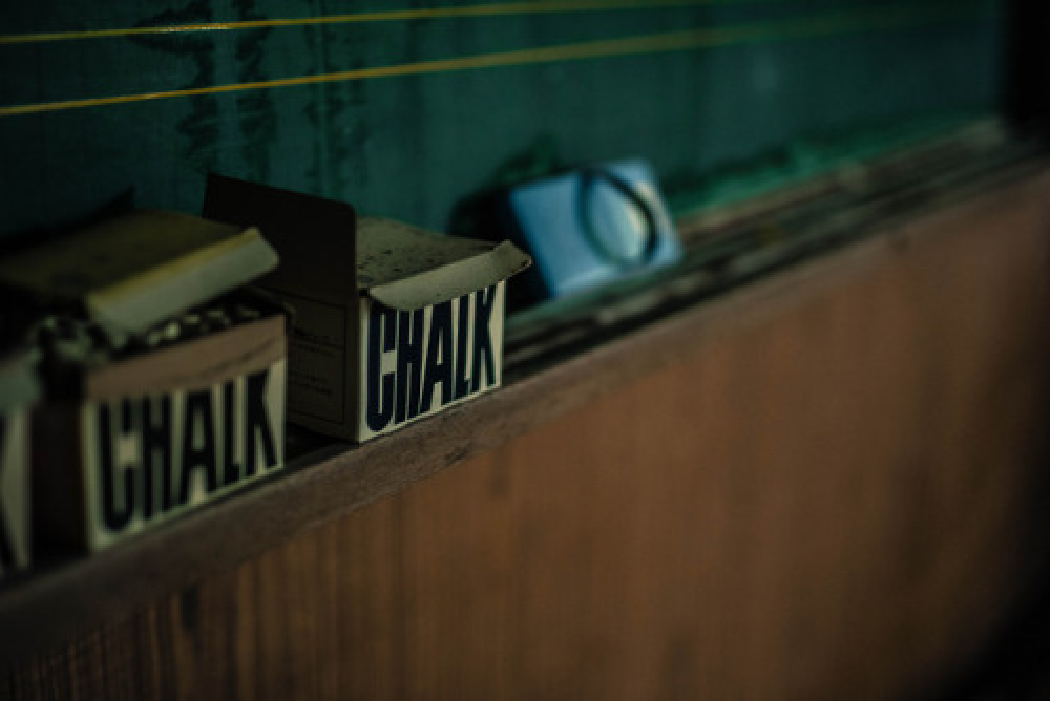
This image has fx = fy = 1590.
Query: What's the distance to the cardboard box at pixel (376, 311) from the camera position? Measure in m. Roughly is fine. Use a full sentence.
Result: The distance between the lens and the cardboard box at pixel (376, 311) is 0.67 m.
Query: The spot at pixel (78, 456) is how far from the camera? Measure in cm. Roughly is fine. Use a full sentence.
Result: The spot at pixel (78, 456) sits 58 cm from the camera.
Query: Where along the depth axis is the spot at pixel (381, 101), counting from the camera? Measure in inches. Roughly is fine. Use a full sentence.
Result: The spot at pixel (381, 101) has a depth from the camera of 30 in.
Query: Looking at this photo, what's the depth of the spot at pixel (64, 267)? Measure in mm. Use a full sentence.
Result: The camera is separated from the spot at pixel (64, 267) by 600 mm.
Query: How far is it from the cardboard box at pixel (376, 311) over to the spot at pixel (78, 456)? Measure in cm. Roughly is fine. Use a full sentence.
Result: Measured point to point, the cardboard box at pixel (376, 311) and the spot at pixel (78, 456) are 15 cm apart.
